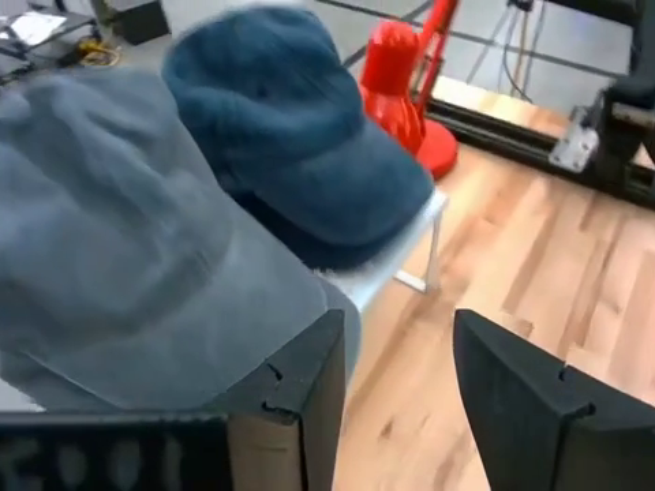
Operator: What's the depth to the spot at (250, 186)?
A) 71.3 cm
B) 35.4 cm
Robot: B) 35.4 cm
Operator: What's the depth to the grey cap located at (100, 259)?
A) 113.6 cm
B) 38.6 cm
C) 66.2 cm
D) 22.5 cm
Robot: D) 22.5 cm
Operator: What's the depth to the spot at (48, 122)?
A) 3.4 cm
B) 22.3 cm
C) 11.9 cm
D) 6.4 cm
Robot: B) 22.3 cm
